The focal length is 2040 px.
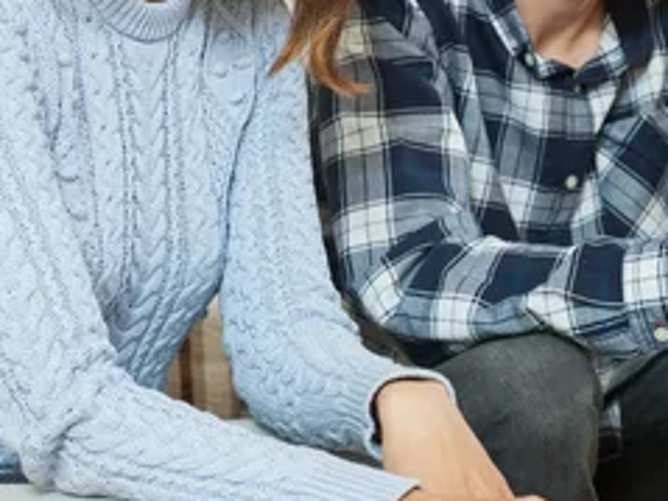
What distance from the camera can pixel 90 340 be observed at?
1.27m

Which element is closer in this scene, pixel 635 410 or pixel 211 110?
pixel 211 110

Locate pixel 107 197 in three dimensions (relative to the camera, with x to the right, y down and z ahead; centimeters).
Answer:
(-15, -4, 141)

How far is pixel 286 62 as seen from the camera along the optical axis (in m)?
1.53

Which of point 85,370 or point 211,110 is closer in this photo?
point 85,370

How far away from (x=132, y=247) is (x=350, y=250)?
37cm

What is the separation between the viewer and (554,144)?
1.89m

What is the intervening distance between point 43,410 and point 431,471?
0.26m

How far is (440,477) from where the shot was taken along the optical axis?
4.40 feet

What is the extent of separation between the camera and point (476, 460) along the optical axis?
53.7 inches

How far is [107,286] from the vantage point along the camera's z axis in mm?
1408

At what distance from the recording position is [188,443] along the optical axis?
1.25 meters

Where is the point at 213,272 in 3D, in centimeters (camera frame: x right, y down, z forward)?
(-9, 2, 150)

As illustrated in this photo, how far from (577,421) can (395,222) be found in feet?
0.83

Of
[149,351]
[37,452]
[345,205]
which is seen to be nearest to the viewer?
[37,452]

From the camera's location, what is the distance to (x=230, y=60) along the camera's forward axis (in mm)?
1521

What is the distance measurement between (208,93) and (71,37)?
14cm

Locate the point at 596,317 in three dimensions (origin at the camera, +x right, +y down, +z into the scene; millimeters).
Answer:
(212, 55, 1644)

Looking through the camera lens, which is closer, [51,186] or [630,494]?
[51,186]

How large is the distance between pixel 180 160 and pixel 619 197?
604mm

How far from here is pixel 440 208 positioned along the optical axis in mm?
1744

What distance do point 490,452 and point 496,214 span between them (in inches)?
13.3

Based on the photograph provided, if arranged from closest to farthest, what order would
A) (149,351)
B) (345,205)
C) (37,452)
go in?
(37,452) < (149,351) < (345,205)
